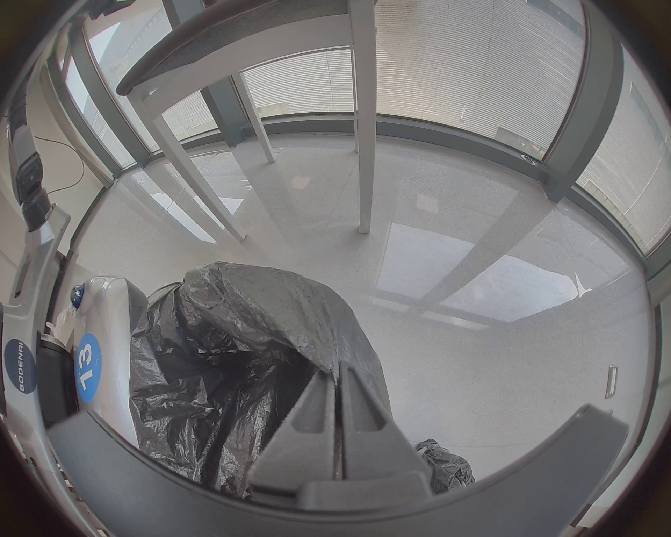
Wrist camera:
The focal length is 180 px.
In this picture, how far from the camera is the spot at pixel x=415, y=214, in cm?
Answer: 41.5 cm, roughly.
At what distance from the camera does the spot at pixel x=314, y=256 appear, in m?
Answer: Roughly 0.393 m from the viewpoint.
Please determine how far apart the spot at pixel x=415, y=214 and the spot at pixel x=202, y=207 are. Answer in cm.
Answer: ~70.8 cm
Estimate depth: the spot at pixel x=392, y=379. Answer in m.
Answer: Approximately 0.268 m.
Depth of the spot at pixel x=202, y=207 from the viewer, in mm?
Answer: Roughly 550 mm.
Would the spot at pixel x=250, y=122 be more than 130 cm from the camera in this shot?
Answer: no
